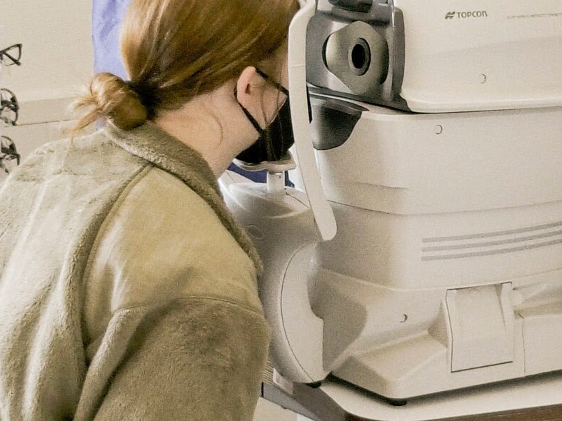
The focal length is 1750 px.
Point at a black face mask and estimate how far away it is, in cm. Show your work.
Location: (268, 134)
Opposite edges: (258, 168), (282, 86)
Size in pixels = sqrt((282 - 258)**2 + (168 - 86)**2) = 85 px
Real size ~ 8.4 cm
Depth = focal length * real size / size in pixels = 1750 * 8.4 / 85 = 172.9 cm
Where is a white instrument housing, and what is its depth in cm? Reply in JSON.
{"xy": [455, 149], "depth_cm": 167.9}
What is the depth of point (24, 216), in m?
1.650
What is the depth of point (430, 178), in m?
1.673
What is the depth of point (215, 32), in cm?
167.9
